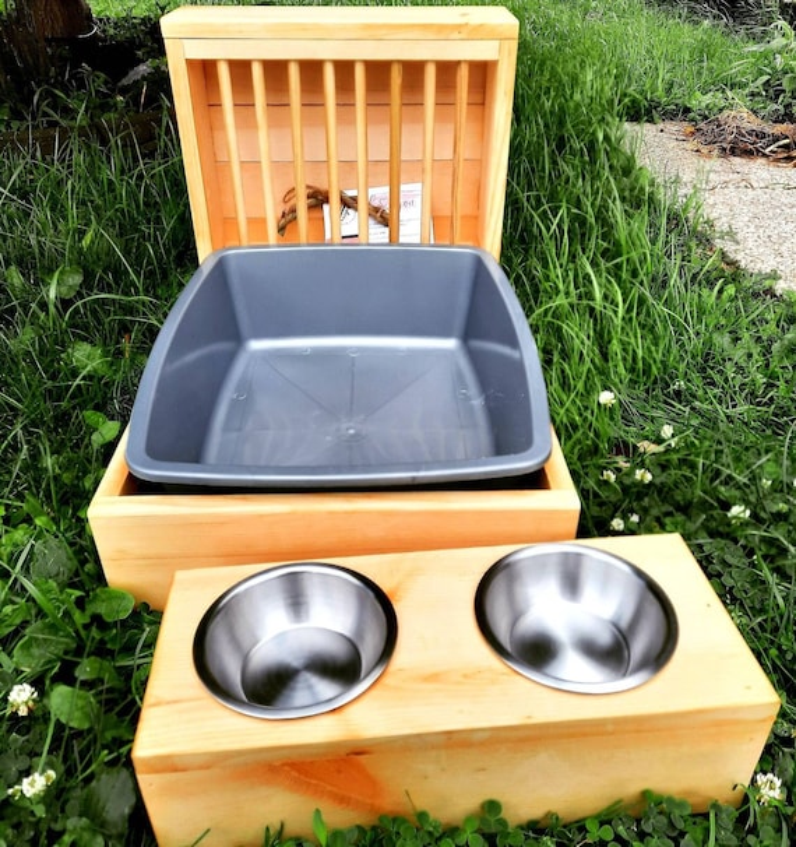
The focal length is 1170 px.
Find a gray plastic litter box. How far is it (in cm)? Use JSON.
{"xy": [341, 371], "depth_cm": 115.4}
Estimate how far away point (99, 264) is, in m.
1.32
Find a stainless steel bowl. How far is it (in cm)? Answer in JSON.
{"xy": [295, 640], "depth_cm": 85.9}
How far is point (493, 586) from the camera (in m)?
0.84
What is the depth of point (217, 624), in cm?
82.2
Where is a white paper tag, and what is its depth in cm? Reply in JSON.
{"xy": [374, 225], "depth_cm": 128.5}
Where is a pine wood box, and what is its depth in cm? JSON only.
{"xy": [310, 526], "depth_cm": 88.5}
